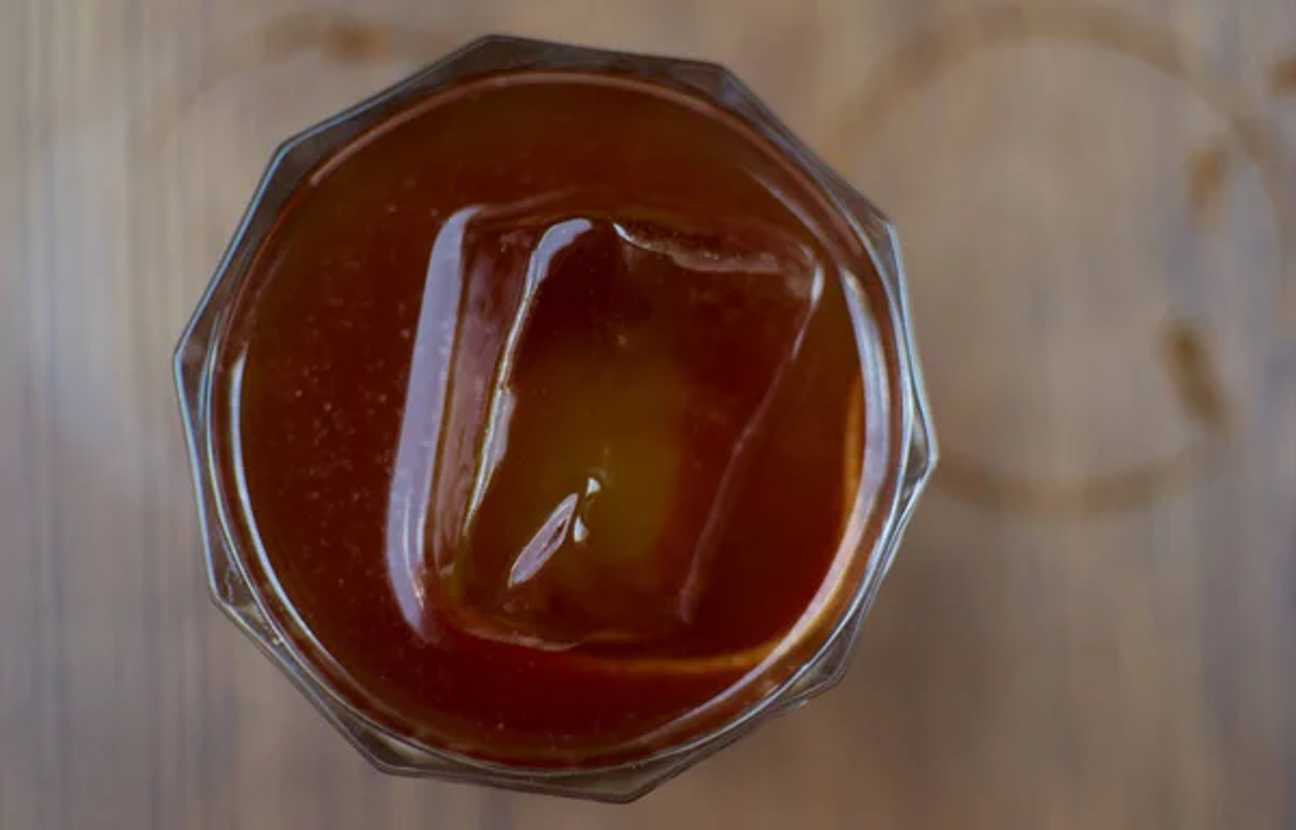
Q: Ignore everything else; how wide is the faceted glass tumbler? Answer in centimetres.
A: around 8.4 cm
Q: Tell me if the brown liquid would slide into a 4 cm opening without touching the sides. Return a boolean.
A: false
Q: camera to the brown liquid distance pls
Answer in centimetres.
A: around 22.8 cm
